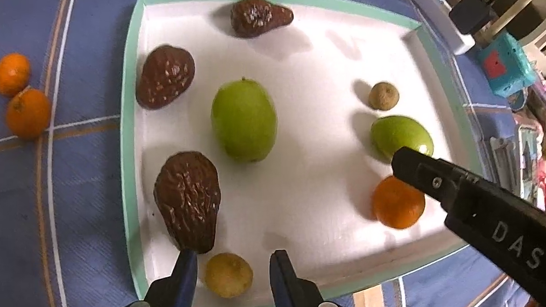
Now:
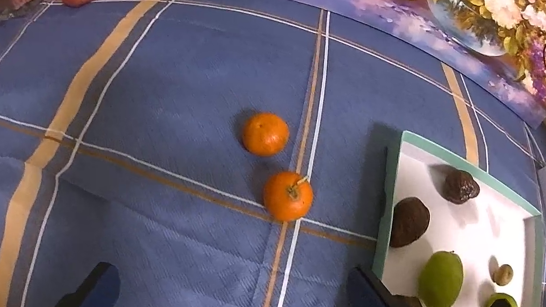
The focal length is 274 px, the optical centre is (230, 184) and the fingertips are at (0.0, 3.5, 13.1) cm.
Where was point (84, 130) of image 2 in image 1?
out of view
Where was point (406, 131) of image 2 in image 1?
out of view
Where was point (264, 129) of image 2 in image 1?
[2, 71]
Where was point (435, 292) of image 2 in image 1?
[227, 138]
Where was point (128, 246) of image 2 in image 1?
out of view
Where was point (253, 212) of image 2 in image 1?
[13, 144]
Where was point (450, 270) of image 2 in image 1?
[236, 102]
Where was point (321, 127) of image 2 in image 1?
[67, 40]
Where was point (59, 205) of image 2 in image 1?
out of view
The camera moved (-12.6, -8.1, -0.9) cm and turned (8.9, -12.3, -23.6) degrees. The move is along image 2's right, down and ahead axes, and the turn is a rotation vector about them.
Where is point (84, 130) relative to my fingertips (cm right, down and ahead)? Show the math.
Match in image 1: out of view, so can't triangulate
Depth by eye ~ 22.4 cm
Right of the camera ~ -13.5 cm
Down from the camera ~ -4.9 cm
From the fingertips = (right, down, depth) - fingertips = (-13.5, -4.9, 22.4) - (0.0, 3.5, 13.1) = (-13.5, -8.4, 9.3) cm
If I closed now, would that point be between the fingertips? no
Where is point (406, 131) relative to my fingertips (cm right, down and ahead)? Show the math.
Match in image 1: out of view, so can't triangulate
Depth by eye ~ 20.5 cm
Right of the camera ~ 15.8 cm
Down from the camera ~ -4.7 cm
From the fingertips = (right, down, depth) - fingertips = (15.8, -4.7, 20.5) - (0.0, 3.5, 13.1) = (15.8, -8.2, 7.4) cm
If I closed now, would that point be between the fingertips? no
